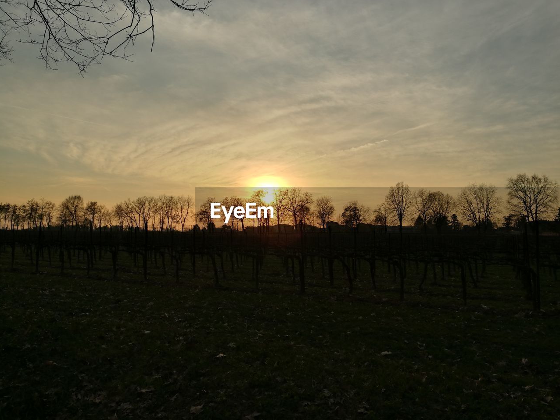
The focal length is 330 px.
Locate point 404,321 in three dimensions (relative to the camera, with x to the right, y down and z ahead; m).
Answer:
(4.17, 3.75, 11.07)

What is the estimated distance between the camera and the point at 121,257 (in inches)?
1459

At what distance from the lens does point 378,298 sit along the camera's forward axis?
14.9m

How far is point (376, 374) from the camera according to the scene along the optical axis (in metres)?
6.98

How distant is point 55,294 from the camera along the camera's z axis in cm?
1421

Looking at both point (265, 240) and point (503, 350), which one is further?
point (265, 240)

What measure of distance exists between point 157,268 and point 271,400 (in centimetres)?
2345

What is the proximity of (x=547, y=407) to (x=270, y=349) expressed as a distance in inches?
219

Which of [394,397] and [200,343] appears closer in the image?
[394,397]

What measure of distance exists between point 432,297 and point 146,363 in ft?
41.7

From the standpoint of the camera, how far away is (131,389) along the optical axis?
6.46 metres

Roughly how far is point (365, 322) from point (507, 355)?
3913mm

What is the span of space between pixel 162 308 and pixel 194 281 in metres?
7.48

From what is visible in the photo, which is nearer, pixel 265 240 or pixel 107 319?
pixel 107 319

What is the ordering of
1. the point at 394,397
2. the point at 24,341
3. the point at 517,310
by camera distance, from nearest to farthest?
the point at 394,397, the point at 24,341, the point at 517,310

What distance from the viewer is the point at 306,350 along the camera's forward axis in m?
8.34

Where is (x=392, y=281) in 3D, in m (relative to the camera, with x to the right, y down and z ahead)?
(6.89, 4.44, 20.30)

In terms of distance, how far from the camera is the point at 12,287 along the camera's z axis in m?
15.4

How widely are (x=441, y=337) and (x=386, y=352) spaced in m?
2.31

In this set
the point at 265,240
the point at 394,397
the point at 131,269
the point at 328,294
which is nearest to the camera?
the point at 394,397

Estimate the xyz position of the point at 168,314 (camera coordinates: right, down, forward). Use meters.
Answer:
(-3.92, 3.68, 11.61)

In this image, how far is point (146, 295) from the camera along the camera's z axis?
14993mm

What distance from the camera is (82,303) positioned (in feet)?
41.8
